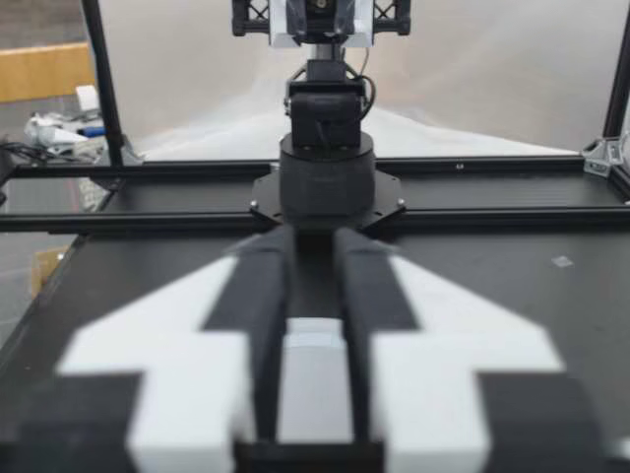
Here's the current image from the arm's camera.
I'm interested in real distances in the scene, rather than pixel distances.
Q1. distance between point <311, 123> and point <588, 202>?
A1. About 0.412 m.

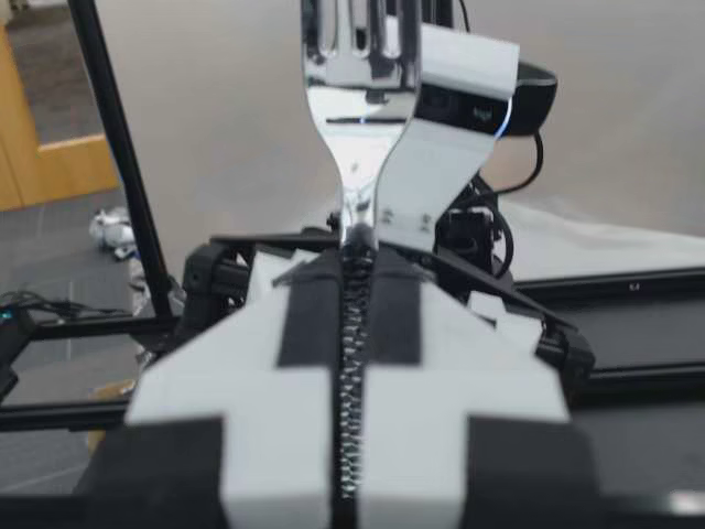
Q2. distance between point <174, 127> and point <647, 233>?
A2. About 0.576 m.

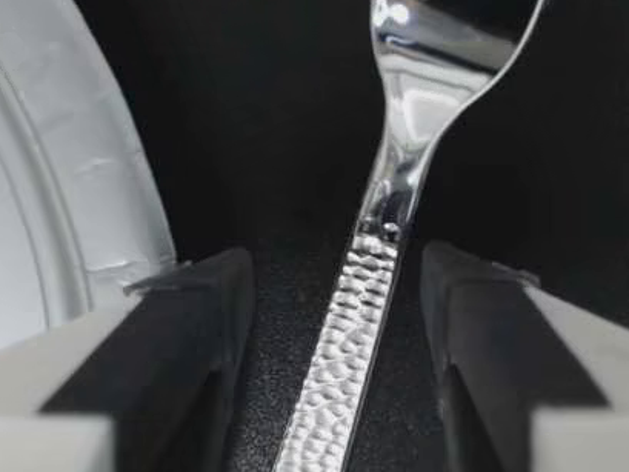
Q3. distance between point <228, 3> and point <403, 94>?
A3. About 0.033 m.

